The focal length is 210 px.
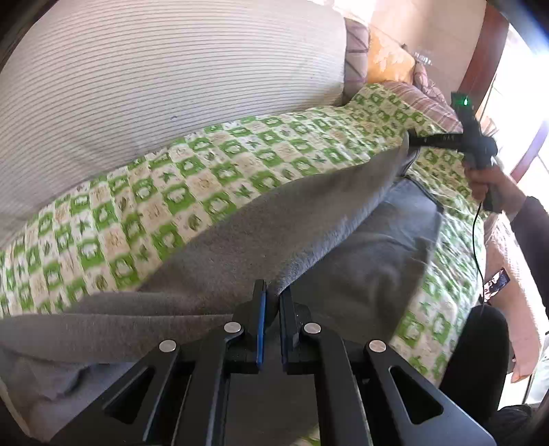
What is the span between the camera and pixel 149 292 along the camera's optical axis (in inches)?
5.90

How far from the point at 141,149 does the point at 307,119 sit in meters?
0.347

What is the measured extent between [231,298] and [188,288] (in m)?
0.036

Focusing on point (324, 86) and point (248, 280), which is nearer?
point (248, 280)

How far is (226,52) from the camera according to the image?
0.294m

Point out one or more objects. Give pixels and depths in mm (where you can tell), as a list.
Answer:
- orange pillow [388,58]
- black cable [473,241]
- green-and-white checked bedspread [154,192]: 254 mm
- large white ribbed cushion [154,79]: 244 mm
- dark sleeve [532,233]

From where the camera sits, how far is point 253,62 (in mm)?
344

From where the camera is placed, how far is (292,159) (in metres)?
0.327

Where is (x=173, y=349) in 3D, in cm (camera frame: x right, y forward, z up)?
(-3.6, 6.1, -4.2)

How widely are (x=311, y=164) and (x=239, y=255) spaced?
236mm

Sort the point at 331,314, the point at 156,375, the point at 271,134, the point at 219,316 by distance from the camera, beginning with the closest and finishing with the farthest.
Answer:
1. the point at 156,375
2. the point at 219,316
3. the point at 331,314
4. the point at 271,134

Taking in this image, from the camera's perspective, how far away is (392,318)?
198mm

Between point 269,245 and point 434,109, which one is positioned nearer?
point 269,245

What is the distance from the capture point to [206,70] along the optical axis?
29.7cm

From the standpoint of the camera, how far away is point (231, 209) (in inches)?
10.20

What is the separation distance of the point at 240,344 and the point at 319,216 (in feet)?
0.354

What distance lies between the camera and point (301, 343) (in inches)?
2.69

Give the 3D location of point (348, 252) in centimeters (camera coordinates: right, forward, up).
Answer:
(9.0, 24.0, -2.6)
